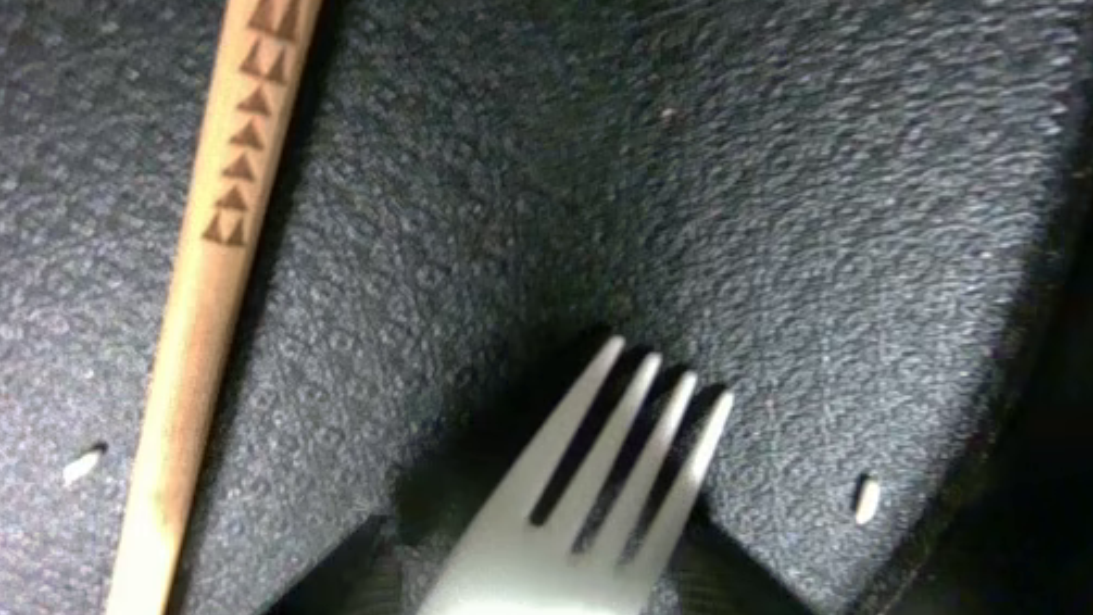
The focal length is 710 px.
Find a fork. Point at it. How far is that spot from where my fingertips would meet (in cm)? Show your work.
Where the fingertips would meet: pixel (535, 555), depth ≈ 9.5 cm
Fork: pixel (531, 609), depth ≈ 8.9 cm
Ahead = object depth − fingertip depth = 8.9 − 9.5 = -0.6 cm
Right of the fingertips ≈ -0.1 cm
Down from the fingertips ≈ 0.5 cm
Total distance = √(ahead² + right² + down²) = √((-0.6)² + (-0.1)² + 0.5²) = 0.8 cm
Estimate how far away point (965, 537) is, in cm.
9.0
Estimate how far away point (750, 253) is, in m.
0.078
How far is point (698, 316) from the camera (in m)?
0.082
